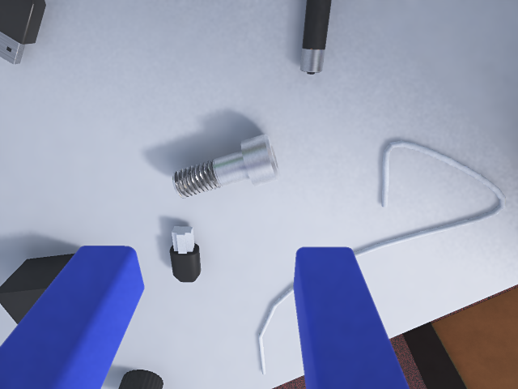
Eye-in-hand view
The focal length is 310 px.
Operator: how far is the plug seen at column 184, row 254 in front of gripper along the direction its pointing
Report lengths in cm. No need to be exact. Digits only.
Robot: 9
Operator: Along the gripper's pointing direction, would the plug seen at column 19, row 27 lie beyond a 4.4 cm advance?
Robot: Yes
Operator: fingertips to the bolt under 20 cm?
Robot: Yes
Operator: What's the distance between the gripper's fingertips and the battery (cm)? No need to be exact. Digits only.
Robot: 11
